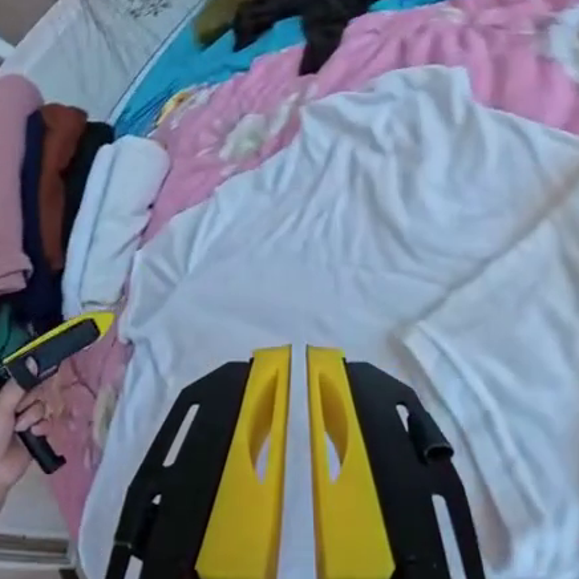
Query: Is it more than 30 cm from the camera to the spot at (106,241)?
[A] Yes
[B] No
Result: [A] Yes
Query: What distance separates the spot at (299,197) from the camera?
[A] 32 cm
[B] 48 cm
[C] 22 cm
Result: [A] 32 cm
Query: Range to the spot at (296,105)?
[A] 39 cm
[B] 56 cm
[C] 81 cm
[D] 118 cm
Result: [A] 39 cm
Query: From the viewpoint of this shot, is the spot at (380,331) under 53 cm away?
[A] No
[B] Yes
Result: [B] Yes
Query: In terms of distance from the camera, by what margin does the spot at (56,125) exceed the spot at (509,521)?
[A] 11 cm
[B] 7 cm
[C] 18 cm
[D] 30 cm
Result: [D] 30 cm
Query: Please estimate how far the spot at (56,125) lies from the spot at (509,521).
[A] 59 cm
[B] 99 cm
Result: [A] 59 cm
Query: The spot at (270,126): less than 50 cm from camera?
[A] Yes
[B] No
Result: [A] Yes
